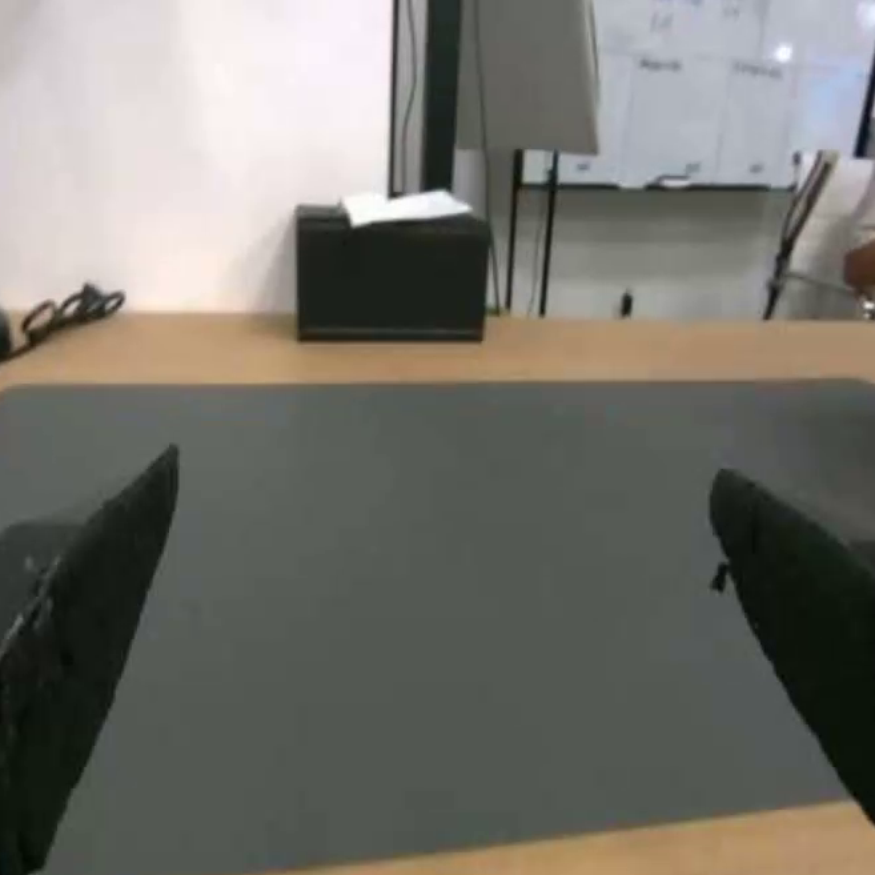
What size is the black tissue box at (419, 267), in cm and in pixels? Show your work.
True size ≈ 19.6 cm
Endpoints: (294, 267), (488, 267)
Apparent size = 488 - 294 = 194 px
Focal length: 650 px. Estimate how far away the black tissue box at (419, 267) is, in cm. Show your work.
Distance from the camera = focal length · true size / apparent size = 650 · 19.6 / 194 = 65.7 cm
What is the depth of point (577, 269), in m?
2.91
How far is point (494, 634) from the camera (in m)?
0.28
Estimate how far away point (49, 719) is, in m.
0.08
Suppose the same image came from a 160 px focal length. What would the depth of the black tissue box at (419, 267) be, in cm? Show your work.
Distance from the camera = focal length · true size / apparent size = 160 · 19.6 / 194 = 16.2 cm
